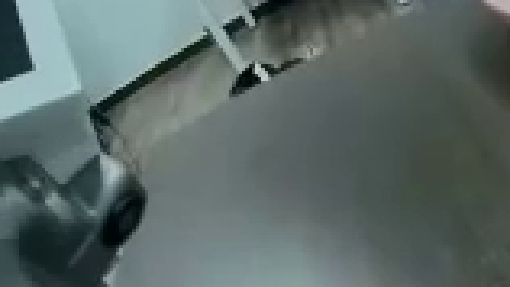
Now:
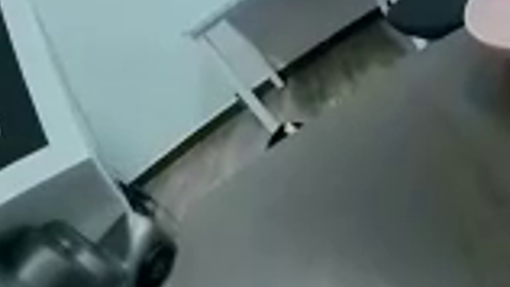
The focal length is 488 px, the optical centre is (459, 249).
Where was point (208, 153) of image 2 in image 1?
[169, 87]
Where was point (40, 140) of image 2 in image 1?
[24, 63]
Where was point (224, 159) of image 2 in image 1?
[186, 96]
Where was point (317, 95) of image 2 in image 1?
[290, 38]
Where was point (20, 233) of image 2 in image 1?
out of view
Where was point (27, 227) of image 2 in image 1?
out of view
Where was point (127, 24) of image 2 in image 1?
out of view
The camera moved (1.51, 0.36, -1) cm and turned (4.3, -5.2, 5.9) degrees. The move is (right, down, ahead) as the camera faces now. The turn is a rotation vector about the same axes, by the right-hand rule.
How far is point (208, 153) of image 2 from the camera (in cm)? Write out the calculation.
Same point in image 1: (169, 87)
Lens distortion: too large to triangulate
Depth by eye ≈ 287.9 cm
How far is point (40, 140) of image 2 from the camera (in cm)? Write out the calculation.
Same point in image 1: (24, 63)
Lens distortion: too large to triangulate
Depth by eye ≈ 8.0 cm
